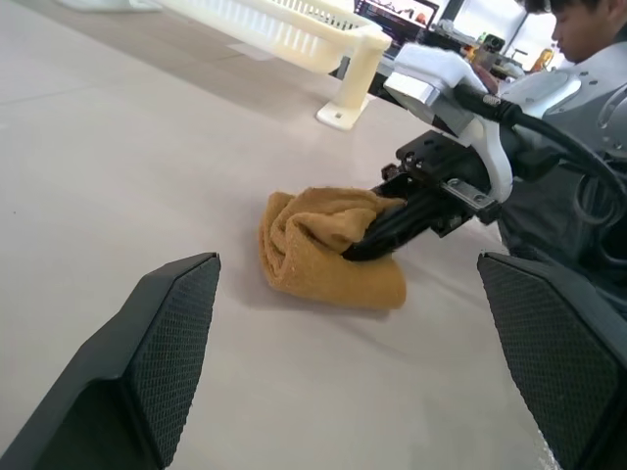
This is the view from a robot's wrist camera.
Which has the larger depth value, the spot at (534,291) or the spot at (398,404)? The spot at (398,404)
Which has the larger depth value, the spot at (415,449) or the spot at (338,114)? The spot at (338,114)
Which has the larger depth value, the spot at (558,447) or the spot at (424,310)? The spot at (424,310)
The spot at (322,350) — depth? Around 0.192 metres
I'm wondering how far the spot at (398,404) is from the spot at (558,447). Around 0.121 metres
